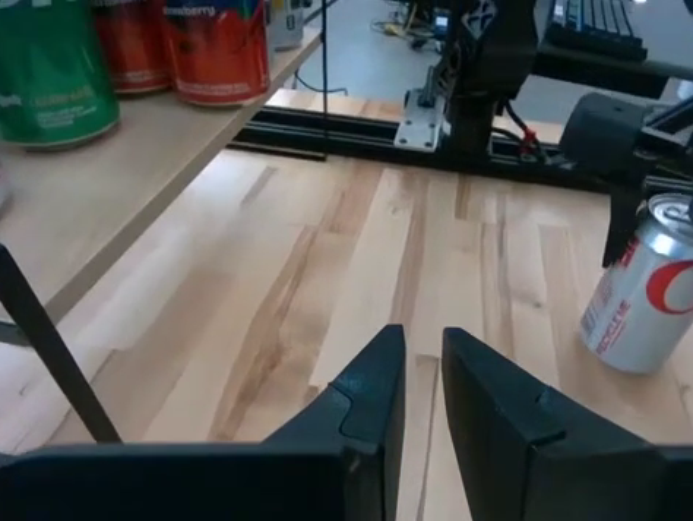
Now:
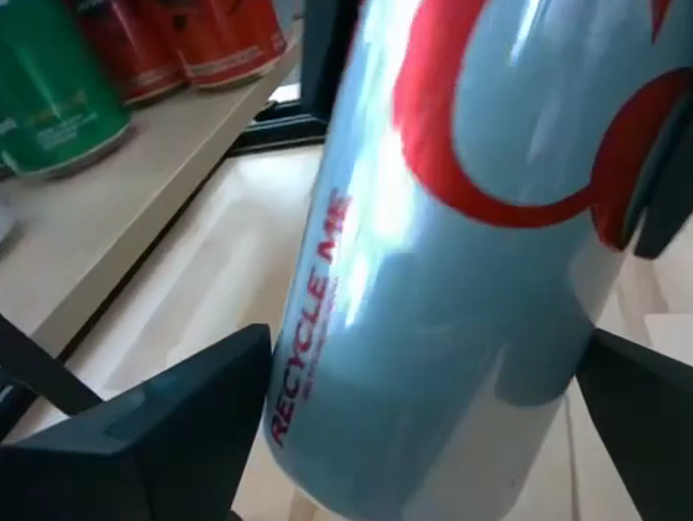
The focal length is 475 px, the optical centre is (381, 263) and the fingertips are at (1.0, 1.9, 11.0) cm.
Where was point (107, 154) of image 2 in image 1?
[92, 141]
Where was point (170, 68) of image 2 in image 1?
[160, 72]
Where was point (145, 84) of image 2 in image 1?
[133, 80]
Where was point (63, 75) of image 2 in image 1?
[75, 71]
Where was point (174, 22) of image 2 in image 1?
[182, 45]
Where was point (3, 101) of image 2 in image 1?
[14, 80]
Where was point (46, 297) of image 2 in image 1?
[50, 276]
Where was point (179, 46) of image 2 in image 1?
[178, 62]
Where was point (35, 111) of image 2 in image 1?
[42, 95]
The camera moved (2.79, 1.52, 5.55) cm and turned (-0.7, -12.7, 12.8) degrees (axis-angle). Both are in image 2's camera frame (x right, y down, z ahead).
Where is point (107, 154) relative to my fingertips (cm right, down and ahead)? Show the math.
Same point in image 1: (92, 141)
Lens distortion: small
With the camera's turn undone = (92, 141) rotated by (0.7, 12.7, -12.8) degrees = (202, 197)
Disparity in x = 202 − 107 = 95 px
Pixels from centre = 202 − 381 = -179 px
Depth = (focal length × move right − pixels from centre × move ahead) ÷ disparity = (475 × 2.79 − (-179) × 5.55) ÷ 95 = (1325.25 − (-993.45)) ÷ 95 = 2318.7 ÷ 95 = 24.4 cm
Right of the camera ≈ -14.2 cm
Down from the camera ≈ -5.7 cm
Offset = (right, down, depth) − fingertips = (-14.2, -5.7, 24.4) − (1.0, 1.9, 11.0) = (-15.2, -7.6, 13.4) cm
Between the fingers? no
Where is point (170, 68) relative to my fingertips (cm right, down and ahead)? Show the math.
Same point in image 1: (160, 72)
Lens distortion: small
With the camera's turn undone = (160, 72) rotated by (0.7, 12.7, -12.8) degrees = (243, 119)
Disparity in x = 243 − 170 = 73 px
Pixels from centre = 243 − 381 = -138 px
Depth = (focal length × move right − pixels from centre × move ahead) ÷ disparity = (475 × 2.79 − (-138) × 5.55) ÷ 73 = (1325.25 − (-765.9)) ÷ 73 = 2091.15 ÷ 73 = 28.6 cm
Right of the camera ≈ -12.8 cm
Down from the camera ≈ -11.9 cm
Offset = (right, down, depth) − fingertips = (-12.8, -11.9, 28.6) − (1.0, 1.9, 11.0) = (-13.8, -13.8, 17.6) cm
Between the fingers? no
